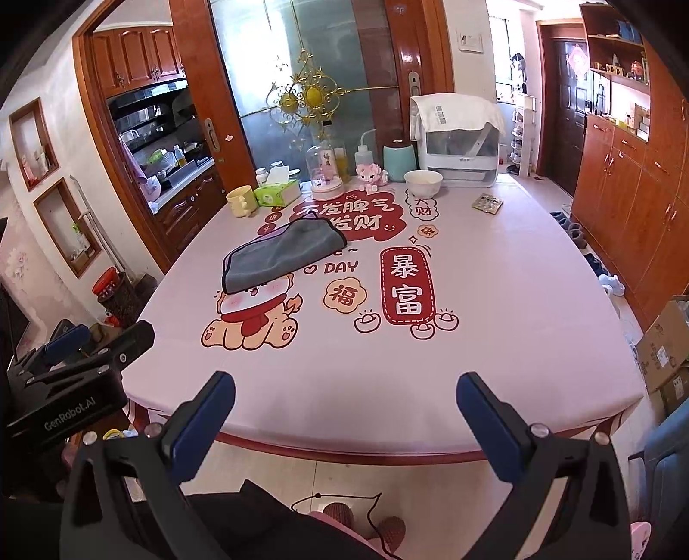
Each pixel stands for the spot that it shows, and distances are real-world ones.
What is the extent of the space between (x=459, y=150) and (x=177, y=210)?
5.618 ft

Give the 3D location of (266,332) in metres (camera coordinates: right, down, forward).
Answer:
(-0.143, 0.066, 0.459)

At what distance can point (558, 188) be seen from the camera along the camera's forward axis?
2176 mm

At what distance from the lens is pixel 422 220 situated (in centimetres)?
63.1

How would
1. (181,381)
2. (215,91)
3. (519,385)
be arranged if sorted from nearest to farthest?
(519,385), (181,381), (215,91)

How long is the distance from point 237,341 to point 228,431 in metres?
0.17

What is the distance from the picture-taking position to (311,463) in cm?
91.0

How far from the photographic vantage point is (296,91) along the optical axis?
725 millimetres

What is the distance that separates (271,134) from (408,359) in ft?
3.10

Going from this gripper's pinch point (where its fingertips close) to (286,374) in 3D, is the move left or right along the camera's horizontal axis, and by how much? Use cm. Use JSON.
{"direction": "left", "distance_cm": 9.5}

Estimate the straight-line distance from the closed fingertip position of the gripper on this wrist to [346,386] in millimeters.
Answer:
256

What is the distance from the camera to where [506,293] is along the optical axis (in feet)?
1.41

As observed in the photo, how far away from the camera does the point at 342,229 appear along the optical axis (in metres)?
0.65

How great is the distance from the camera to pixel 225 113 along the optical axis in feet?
2.51

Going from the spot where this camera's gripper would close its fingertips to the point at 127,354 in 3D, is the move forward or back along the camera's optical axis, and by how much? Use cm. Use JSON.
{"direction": "back", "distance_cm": 2.1}

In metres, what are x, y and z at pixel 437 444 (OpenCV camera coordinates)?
(0.118, 0.191, 0.287)

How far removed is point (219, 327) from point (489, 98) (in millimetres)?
1064

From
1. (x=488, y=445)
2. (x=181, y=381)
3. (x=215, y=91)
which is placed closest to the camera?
(x=488, y=445)

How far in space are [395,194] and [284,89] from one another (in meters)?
0.58

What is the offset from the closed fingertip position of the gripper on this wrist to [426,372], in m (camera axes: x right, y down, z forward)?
(0.116, 0.075, 0.230)

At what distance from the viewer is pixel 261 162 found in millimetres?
932

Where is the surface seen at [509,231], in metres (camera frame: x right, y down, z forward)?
(0.410, -0.163, 0.555)

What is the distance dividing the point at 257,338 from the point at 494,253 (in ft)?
1.69

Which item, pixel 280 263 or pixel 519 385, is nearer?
pixel 519 385

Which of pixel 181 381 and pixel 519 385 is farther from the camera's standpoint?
pixel 181 381

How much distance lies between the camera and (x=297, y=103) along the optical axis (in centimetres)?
75.8

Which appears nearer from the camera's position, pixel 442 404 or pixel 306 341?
pixel 442 404
